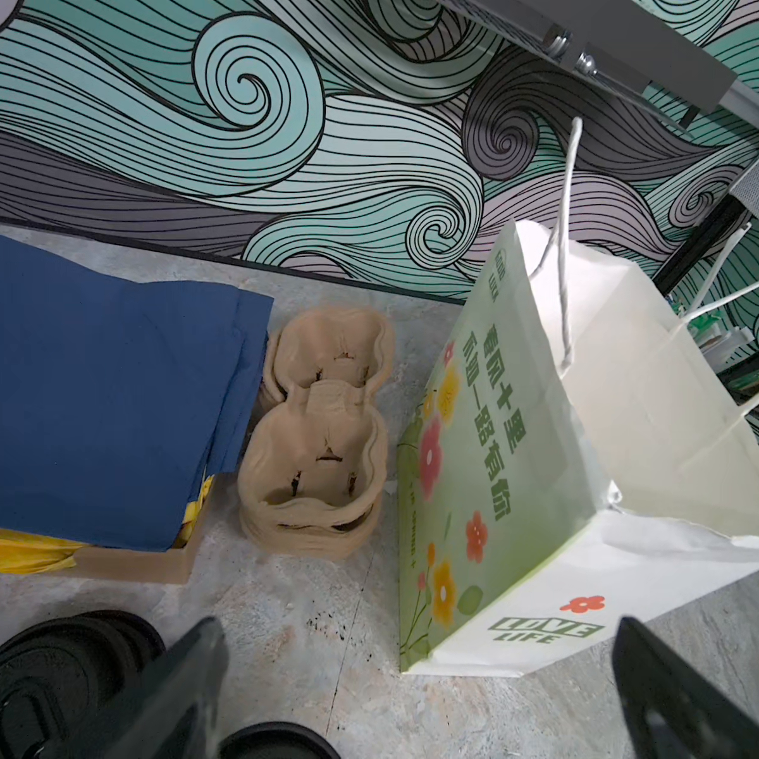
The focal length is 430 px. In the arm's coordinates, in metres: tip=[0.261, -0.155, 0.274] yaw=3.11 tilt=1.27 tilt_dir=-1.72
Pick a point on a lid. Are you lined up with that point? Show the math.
Lid: at (262, 734)
Going straight down, the gripper lands at: (294, 745)
Offset right in the picture ~ -0.015 m
Offset up in the picture ~ 0.004 m
Picture right, in the arm's axes = (cos(yaw), sin(yaw)) = (cos(3.11), sin(3.11)) = (-1.000, 0.032)
Picture up, in the arm's axes = (-sin(yaw), cos(yaw)) = (-0.032, -1.000)
Move = offset right * picture right + offset up * picture up = -0.015 * (-1.000, 0.032) + 0.004 * (-0.032, -1.000) = (0.015, -0.004) m
New position = tip + move = (0.261, -0.155) + (0.015, -0.004) = (0.276, -0.159) m
Length of the move = sqrt(0.015**2 + (-0.004)**2) = 0.016 m
Lined up (within 0.02 m)? 0.016 < 0.02, so yes
